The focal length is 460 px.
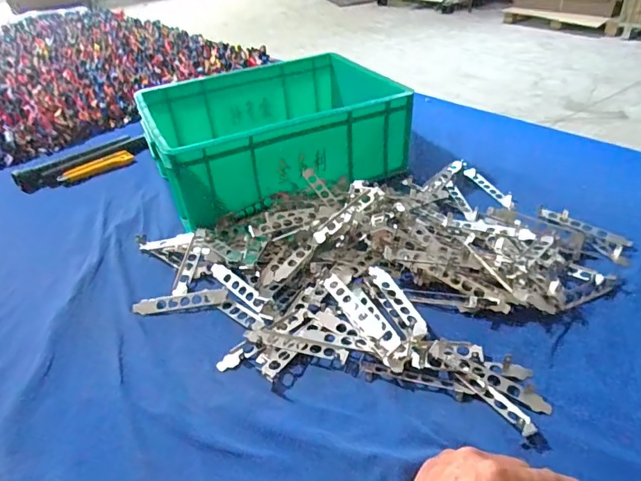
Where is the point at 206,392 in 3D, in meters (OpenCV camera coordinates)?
(-0.118, 0.158, 0.480)

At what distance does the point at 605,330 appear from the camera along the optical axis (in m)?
0.502

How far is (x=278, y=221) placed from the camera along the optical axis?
2.084 feet

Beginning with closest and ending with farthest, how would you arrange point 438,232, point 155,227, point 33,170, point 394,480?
point 394,480, point 438,232, point 155,227, point 33,170

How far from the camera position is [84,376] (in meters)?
0.504

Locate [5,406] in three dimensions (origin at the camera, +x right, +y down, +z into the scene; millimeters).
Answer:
(-329, 173, 482)

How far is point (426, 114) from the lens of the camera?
1000 mm

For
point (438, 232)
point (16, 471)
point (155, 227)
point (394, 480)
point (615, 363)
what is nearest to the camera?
point (394, 480)

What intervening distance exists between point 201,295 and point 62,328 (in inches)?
6.69

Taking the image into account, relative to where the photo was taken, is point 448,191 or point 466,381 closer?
point 466,381

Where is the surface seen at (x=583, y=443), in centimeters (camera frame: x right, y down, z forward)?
(23.0, 17.7, 40.4)

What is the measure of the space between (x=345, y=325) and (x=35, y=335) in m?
0.380

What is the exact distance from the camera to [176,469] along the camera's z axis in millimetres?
413

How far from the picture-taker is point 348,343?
0.501 meters

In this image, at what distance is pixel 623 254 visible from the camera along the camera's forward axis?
23.50 inches

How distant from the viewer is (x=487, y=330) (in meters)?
0.512

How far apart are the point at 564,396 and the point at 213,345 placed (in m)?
0.367

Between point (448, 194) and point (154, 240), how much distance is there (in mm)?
462

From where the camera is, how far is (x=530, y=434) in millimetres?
400

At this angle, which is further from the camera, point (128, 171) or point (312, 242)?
point (128, 171)

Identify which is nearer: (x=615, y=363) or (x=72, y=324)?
(x=615, y=363)

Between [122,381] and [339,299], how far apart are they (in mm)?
255

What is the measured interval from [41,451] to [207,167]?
388 millimetres
